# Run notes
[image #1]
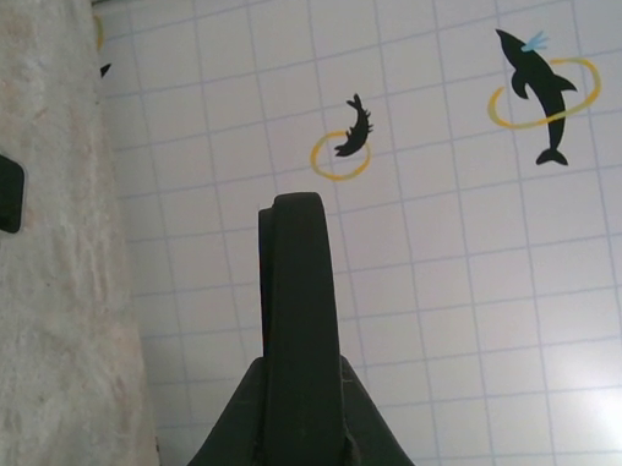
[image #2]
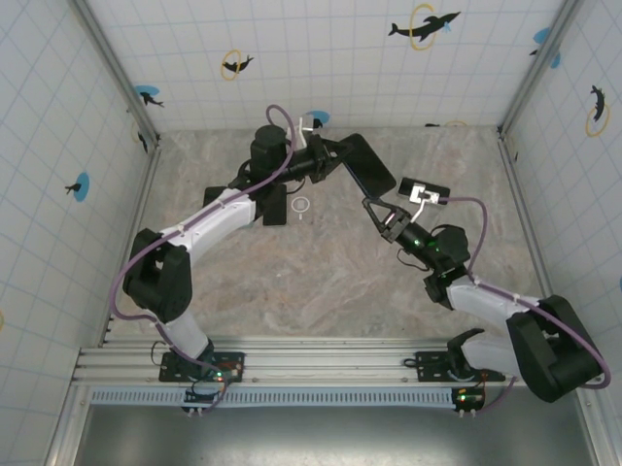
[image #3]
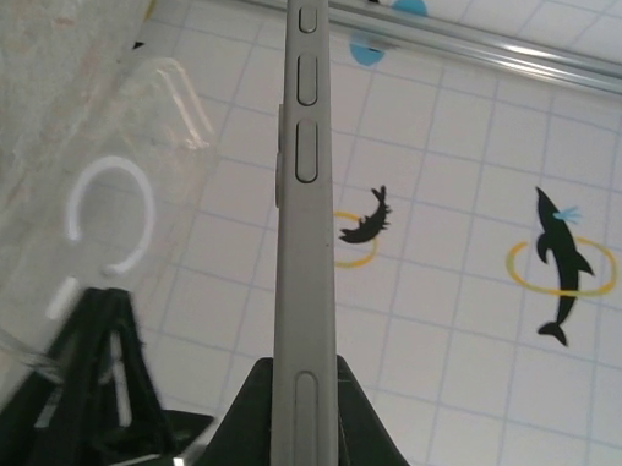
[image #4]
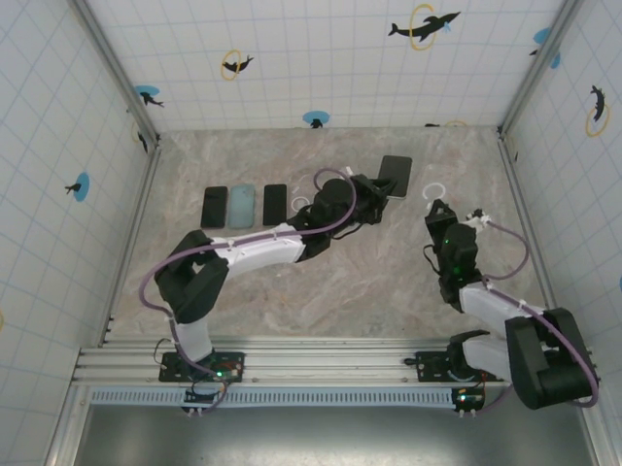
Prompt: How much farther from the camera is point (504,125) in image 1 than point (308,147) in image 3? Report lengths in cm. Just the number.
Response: 54.3

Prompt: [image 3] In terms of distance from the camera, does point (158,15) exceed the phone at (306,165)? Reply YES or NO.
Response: YES

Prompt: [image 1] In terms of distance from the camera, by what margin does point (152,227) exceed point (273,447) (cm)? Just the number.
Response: 62.8

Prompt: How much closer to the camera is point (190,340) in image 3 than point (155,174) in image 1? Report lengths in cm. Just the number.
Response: 14.4

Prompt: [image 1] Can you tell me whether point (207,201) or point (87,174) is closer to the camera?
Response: point (87,174)

